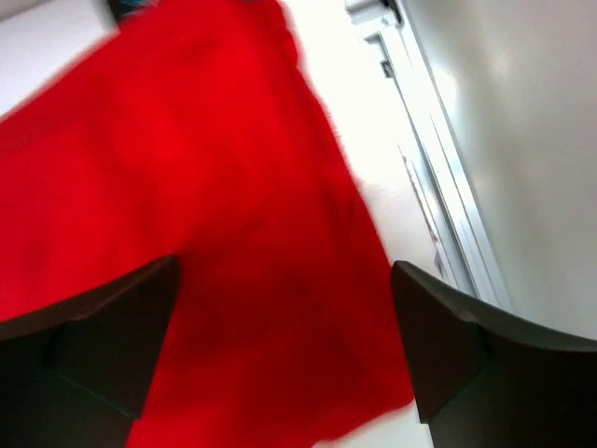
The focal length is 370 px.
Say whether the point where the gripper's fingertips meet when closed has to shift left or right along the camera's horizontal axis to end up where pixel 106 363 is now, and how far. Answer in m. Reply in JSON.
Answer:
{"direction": "left", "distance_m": 0.045}

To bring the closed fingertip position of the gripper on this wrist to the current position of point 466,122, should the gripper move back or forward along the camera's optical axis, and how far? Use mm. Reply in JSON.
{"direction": "forward", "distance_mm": 33}

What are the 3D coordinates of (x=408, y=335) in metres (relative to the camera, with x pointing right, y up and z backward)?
(0.039, -0.037, -0.128)

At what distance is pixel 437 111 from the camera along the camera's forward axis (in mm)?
183

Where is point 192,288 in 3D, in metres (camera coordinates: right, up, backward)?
(-0.048, -0.027, -0.165)

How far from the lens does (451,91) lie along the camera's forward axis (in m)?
0.18

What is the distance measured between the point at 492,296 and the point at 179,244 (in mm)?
161

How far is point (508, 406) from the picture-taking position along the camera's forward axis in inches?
2.66

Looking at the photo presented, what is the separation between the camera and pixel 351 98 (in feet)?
0.61

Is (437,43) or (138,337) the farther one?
(437,43)

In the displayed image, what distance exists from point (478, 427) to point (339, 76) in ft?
0.54

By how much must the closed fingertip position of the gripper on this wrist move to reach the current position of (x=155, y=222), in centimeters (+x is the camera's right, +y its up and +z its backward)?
(-5.8, 2.0, -1.5)

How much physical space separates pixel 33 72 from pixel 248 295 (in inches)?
6.53

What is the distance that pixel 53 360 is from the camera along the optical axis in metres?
0.07

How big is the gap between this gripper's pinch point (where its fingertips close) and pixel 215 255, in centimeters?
3.5

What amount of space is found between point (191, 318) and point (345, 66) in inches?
5.70

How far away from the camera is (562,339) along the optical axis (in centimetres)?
7.3

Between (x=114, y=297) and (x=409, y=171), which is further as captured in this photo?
(x=409, y=171)

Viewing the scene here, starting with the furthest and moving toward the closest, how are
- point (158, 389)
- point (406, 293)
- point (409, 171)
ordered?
point (409, 171) → point (158, 389) → point (406, 293)

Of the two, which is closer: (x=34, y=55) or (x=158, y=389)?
(x=158, y=389)

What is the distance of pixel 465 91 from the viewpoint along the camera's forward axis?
18.1cm

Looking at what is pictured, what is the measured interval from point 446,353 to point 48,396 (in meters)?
0.09

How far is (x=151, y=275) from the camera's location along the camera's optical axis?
124 mm

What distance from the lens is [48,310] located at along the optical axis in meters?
0.09

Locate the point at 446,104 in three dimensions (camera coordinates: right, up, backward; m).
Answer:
(0.074, 0.063, -0.181)

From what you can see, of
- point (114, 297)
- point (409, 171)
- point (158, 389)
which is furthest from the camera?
point (409, 171)

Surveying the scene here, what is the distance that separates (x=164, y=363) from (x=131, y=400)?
0.05 meters
